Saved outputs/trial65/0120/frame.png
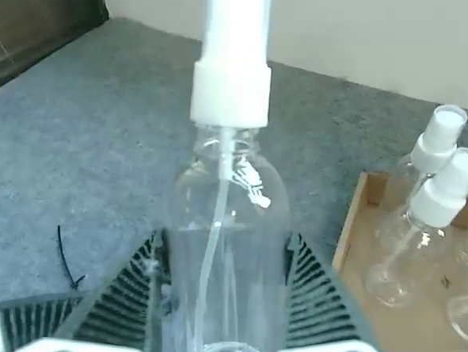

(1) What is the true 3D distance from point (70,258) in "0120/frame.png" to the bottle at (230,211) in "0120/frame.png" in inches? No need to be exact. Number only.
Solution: 11
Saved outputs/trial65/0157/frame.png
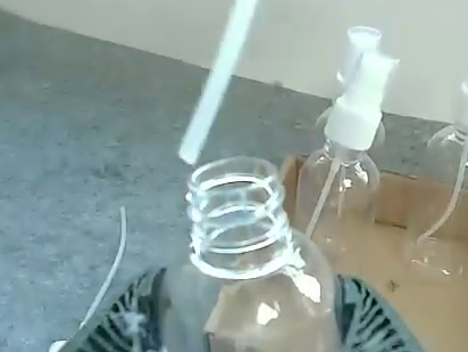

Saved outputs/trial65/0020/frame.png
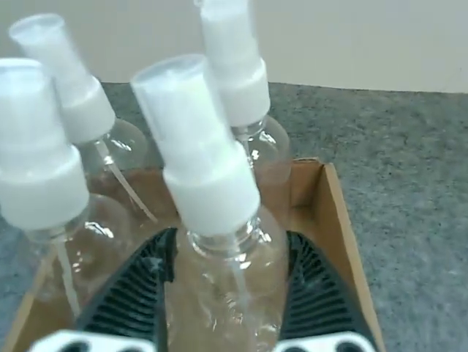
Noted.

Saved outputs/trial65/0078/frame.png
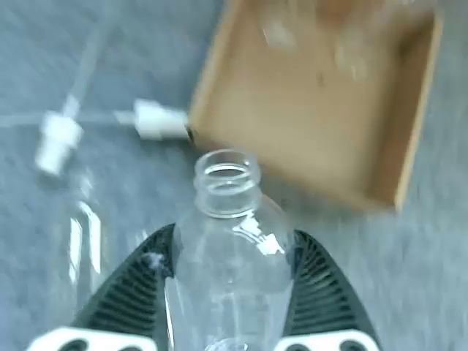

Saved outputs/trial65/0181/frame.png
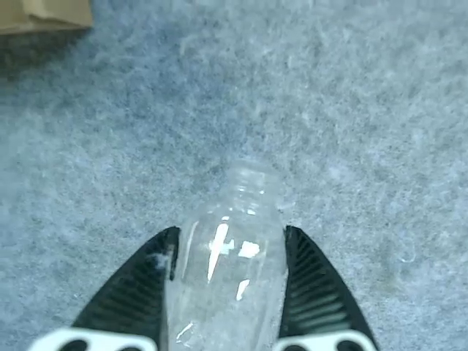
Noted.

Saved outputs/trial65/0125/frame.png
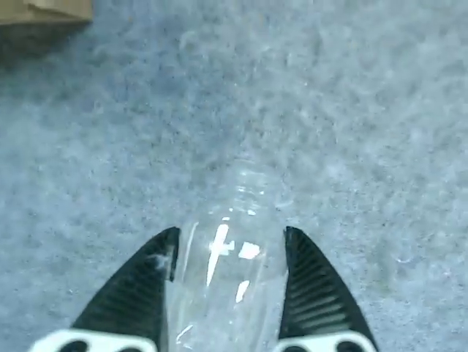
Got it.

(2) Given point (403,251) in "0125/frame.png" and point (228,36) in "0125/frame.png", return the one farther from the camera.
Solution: point (403,251) in "0125/frame.png"
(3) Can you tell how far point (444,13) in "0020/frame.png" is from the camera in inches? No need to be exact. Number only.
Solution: 10
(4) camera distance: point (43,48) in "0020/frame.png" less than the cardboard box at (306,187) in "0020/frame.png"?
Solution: yes
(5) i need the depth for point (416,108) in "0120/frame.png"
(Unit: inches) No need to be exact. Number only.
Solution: 16
